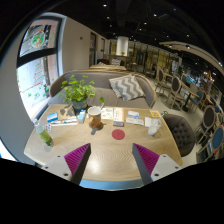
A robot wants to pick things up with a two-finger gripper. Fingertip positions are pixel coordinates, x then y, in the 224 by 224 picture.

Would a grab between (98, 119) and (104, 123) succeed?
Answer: No

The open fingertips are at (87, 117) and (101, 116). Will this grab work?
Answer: Yes

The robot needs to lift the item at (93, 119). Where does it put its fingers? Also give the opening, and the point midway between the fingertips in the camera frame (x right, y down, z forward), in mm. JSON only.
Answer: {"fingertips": [[88, 117], [101, 116]], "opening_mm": 90, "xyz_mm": [-113, 33, 552]}

